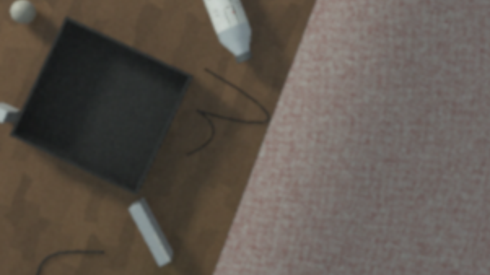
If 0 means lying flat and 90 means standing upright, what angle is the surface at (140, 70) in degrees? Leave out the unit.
0

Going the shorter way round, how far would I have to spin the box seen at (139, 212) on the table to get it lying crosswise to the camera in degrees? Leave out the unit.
62

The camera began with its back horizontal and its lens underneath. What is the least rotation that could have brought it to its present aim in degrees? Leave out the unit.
6

